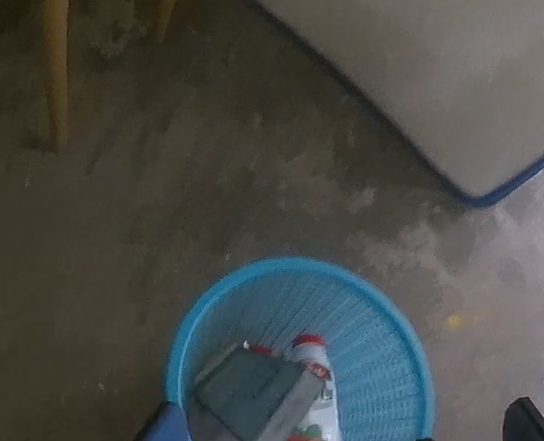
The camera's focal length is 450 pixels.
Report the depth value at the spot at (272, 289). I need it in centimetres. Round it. About 44 cm.
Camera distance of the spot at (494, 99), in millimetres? About 761 mm.
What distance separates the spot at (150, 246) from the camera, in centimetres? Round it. About 62 cm.
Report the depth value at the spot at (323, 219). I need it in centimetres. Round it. About 74 cm.
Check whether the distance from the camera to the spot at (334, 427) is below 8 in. No.
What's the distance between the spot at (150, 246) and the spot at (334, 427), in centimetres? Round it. About 37 cm.
